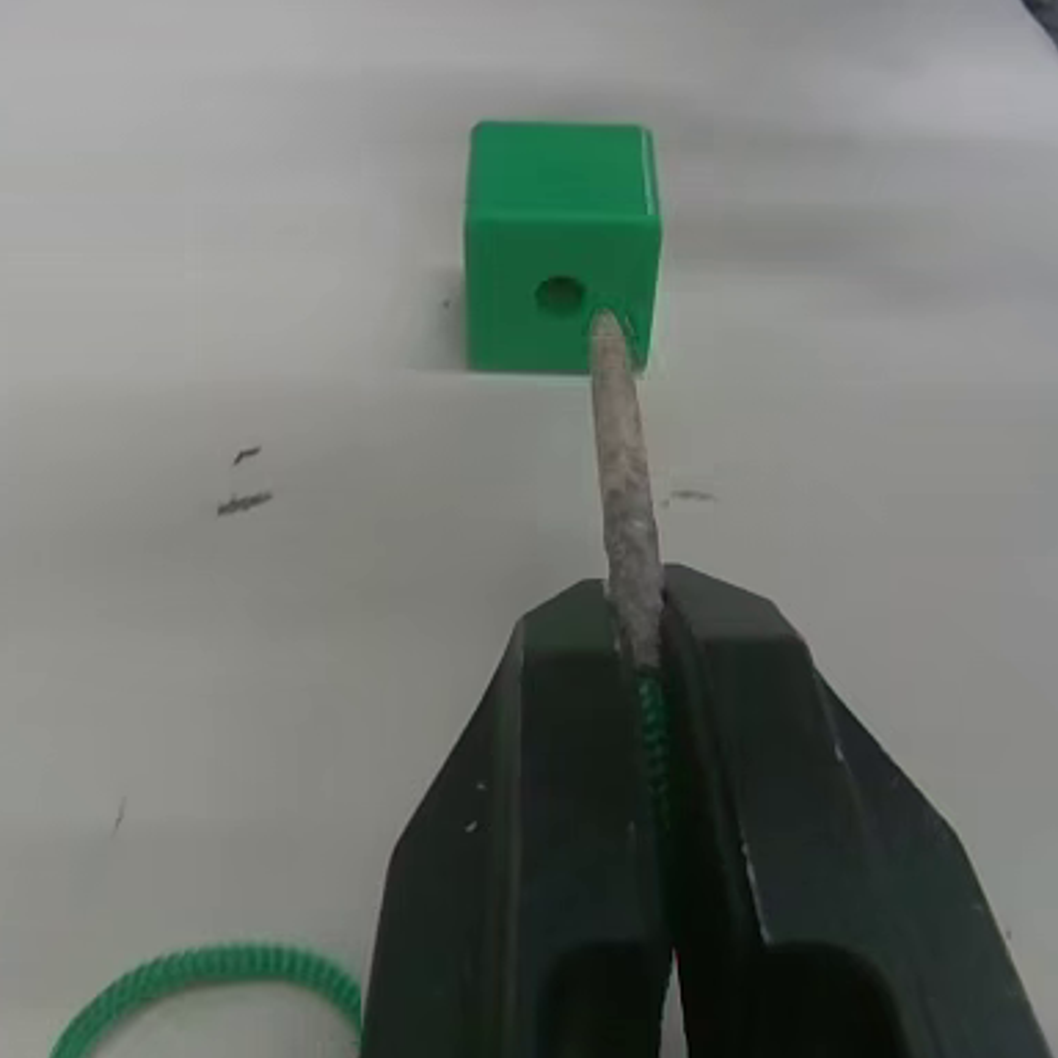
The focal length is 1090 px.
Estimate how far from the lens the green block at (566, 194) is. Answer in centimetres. 15.6 cm.
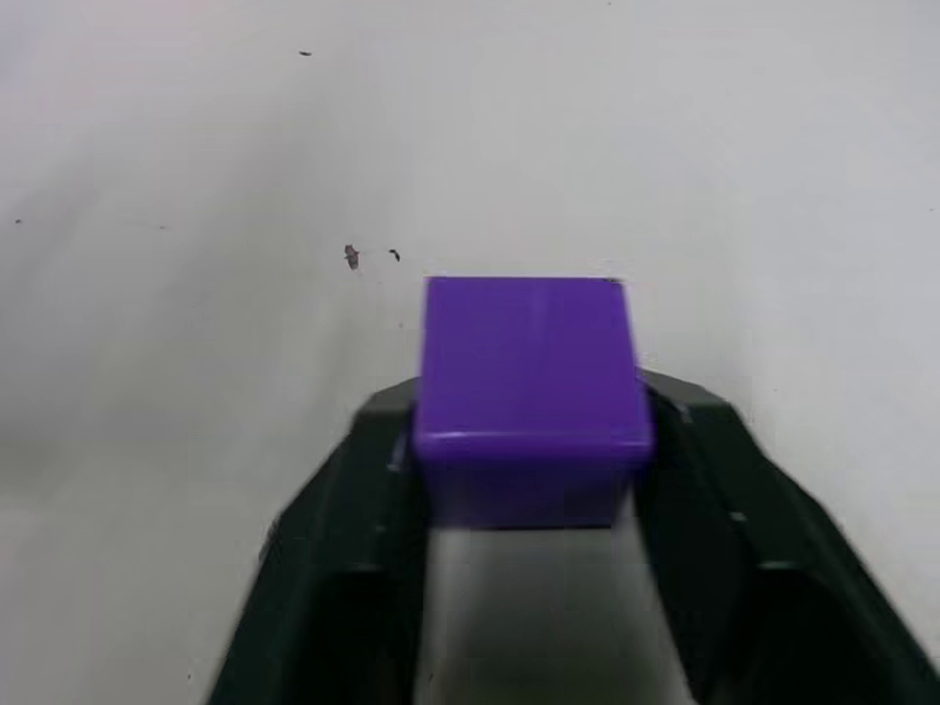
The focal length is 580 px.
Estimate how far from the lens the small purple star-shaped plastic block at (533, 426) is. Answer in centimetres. 7.1 cm.
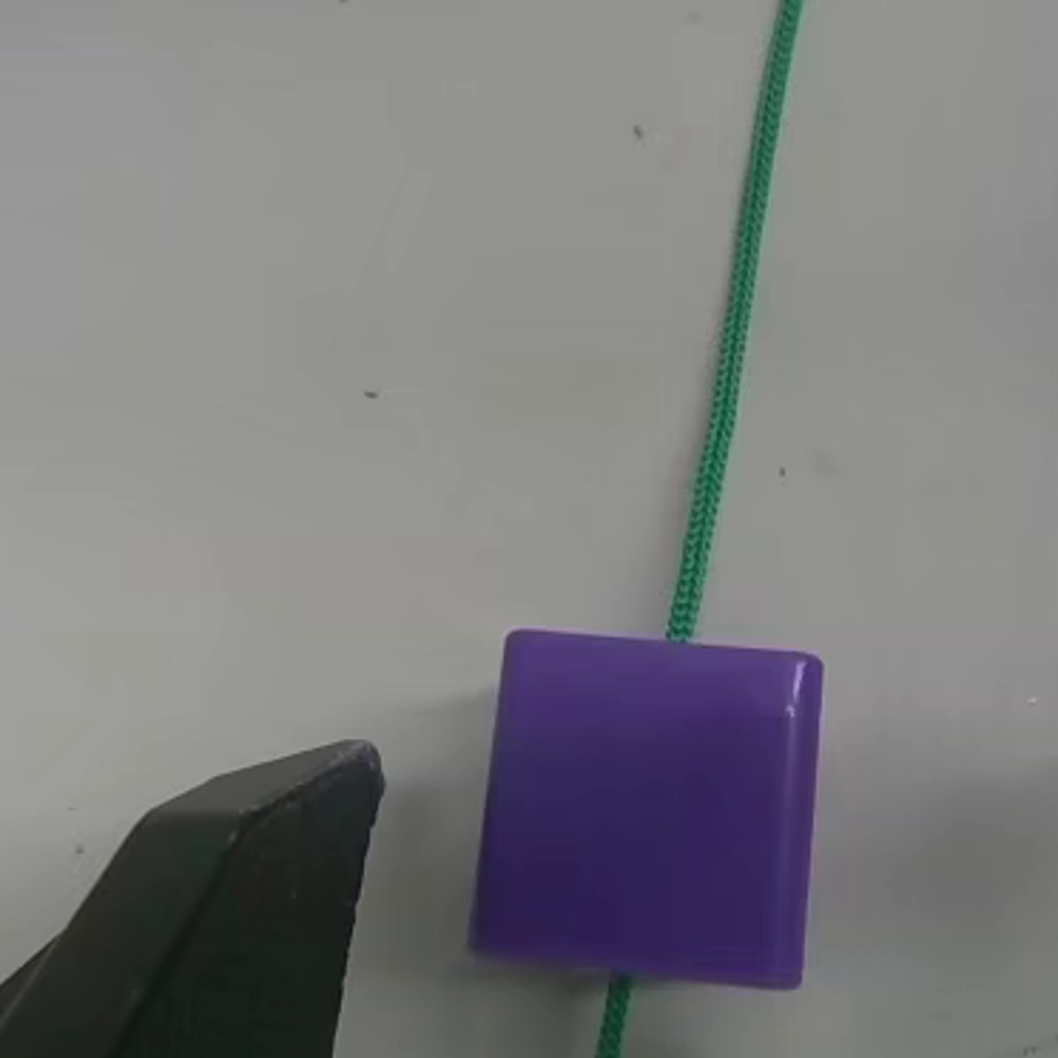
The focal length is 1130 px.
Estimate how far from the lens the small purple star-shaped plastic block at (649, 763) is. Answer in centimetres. 9.2 cm.
